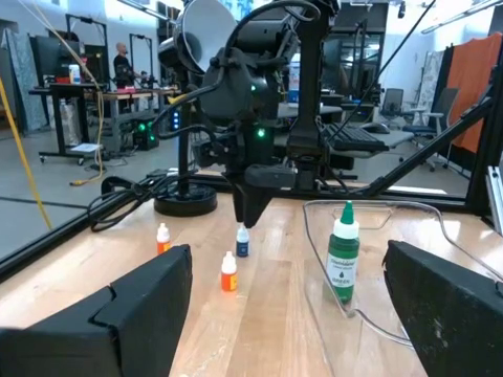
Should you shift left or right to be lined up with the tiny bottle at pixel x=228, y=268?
The tiny bottle at pixel x=228, y=268 is positioned to the gripper's left.
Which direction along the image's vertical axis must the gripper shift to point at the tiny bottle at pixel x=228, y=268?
Aiming the end effector at the tiny bottle at pixel x=228, y=268 requires, in the camera image, a move down.
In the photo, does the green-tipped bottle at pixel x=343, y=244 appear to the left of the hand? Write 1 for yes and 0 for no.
0
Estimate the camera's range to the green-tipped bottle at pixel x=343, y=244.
The z-distance from the camera to the green-tipped bottle at pixel x=343, y=244 is 386 mm.
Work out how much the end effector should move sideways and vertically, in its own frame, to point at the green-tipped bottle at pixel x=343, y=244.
The alignment correction needed for the green-tipped bottle at pixel x=343, y=244 in the end effector's frame is 90 mm right and 132 mm down.
